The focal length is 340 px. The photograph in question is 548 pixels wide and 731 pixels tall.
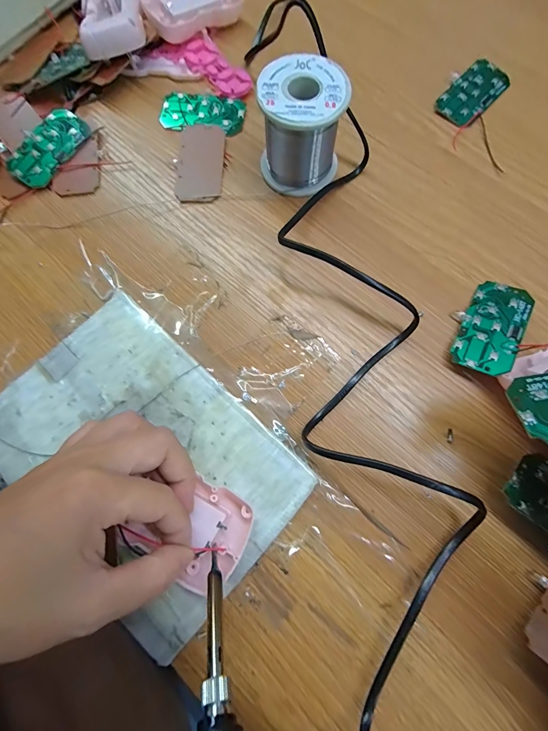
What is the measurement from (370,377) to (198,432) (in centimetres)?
12.3

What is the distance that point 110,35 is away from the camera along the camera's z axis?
286 millimetres

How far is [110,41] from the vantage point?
0.288m

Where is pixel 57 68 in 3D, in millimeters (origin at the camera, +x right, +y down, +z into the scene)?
(-197, -270, 307)

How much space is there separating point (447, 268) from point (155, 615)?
305 mm

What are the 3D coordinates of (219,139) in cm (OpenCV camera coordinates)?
(-4.7, -19.3, 28.8)

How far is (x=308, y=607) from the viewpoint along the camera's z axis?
20.2 cm

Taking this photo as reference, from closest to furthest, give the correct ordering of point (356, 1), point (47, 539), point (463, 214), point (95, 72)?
1. point (47, 539)
2. point (463, 214)
3. point (95, 72)
4. point (356, 1)

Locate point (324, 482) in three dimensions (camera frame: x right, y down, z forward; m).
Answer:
(0.033, 0.075, 0.217)

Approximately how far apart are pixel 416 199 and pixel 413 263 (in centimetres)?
5.8

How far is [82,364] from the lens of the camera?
0.779 feet

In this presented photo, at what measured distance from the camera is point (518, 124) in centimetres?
29.2

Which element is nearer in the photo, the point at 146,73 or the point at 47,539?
the point at 47,539

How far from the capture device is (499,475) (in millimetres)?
216

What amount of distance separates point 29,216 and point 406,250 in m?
0.307

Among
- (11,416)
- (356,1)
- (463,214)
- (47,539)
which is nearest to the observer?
(47,539)

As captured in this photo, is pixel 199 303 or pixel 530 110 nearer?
pixel 199 303

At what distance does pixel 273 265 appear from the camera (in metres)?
0.262

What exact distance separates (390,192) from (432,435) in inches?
7.69

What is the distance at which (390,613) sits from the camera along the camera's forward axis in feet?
0.660

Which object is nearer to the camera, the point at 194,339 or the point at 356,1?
the point at 194,339

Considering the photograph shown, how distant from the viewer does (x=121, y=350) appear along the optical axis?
23.9cm

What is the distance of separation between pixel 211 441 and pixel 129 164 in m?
0.246
